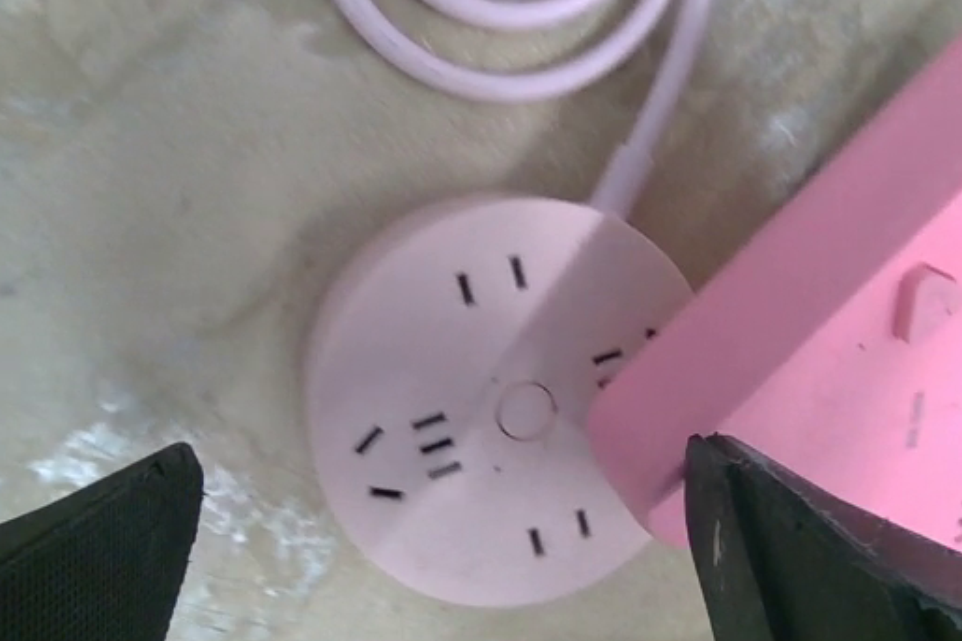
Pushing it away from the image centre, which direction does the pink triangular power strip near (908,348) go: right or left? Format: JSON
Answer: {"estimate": "right"}
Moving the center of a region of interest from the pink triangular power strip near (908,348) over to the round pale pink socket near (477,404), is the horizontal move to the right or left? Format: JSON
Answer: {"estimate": "left"}
